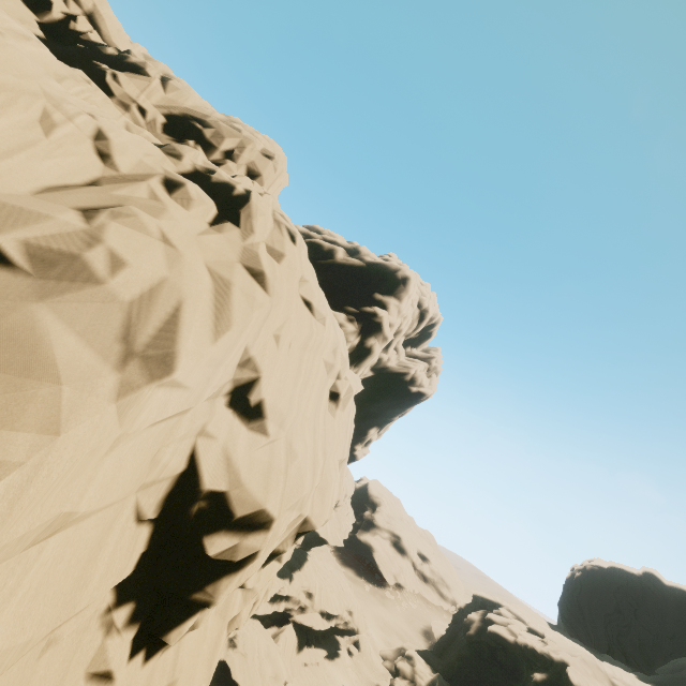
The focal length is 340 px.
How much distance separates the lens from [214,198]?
12.5 meters

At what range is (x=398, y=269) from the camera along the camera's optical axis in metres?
34.0

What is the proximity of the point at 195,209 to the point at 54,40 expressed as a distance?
17447 millimetres

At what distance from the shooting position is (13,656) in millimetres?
5047

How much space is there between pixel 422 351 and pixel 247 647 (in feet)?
122

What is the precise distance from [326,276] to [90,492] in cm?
2720

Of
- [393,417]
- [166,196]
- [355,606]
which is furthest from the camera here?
[355,606]

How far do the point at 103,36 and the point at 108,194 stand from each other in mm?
21292

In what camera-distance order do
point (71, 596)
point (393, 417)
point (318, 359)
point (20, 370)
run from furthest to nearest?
point (393, 417) → point (318, 359) → point (71, 596) → point (20, 370)

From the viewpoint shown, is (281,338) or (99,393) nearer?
(99,393)

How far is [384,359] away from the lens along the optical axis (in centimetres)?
3759

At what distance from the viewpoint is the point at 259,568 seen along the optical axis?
10.4m

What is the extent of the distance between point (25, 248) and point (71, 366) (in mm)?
2620

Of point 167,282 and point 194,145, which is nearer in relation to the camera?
point 167,282

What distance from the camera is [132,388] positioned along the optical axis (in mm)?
5715

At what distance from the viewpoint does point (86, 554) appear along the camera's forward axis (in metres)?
5.97

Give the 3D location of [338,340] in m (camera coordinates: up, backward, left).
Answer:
(0.11, -14.52, 0.20)

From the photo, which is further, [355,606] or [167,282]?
[355,606]

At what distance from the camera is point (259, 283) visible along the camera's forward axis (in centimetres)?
982

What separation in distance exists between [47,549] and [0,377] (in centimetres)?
266

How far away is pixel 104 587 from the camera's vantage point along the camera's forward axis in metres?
6.56

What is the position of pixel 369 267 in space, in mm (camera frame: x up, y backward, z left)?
(7229, -32812, -2512)

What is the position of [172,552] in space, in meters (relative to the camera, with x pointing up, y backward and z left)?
(-5.00, -8.19, 4.08)
